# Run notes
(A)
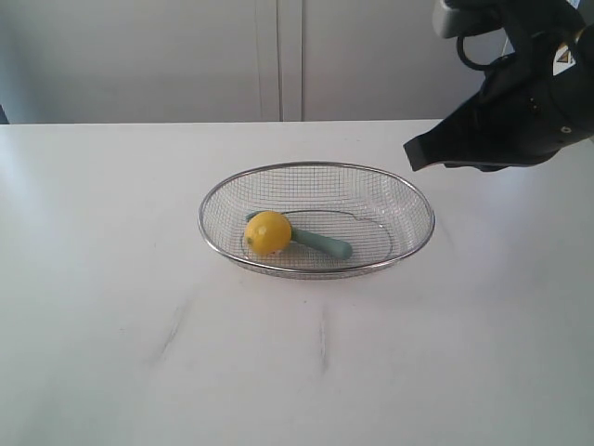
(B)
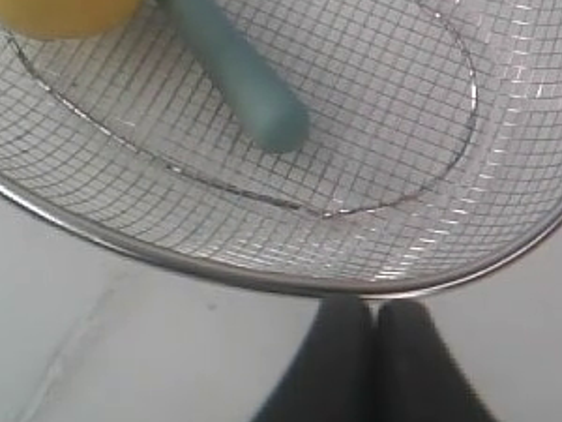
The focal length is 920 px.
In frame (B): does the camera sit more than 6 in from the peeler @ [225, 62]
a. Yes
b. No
a. Yes
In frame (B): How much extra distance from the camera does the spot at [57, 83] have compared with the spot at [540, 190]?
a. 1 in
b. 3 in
b. 3 in
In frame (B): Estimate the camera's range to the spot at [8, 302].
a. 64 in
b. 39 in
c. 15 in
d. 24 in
c. 15 in
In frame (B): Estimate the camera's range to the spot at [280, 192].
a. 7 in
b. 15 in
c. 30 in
b. 15 in
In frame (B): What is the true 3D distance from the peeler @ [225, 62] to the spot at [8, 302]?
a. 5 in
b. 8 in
a. 5 in
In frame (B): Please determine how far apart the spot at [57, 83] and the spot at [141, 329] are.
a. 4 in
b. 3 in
a. 4 in
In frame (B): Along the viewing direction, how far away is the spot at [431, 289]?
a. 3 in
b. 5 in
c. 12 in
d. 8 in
c. 12 in
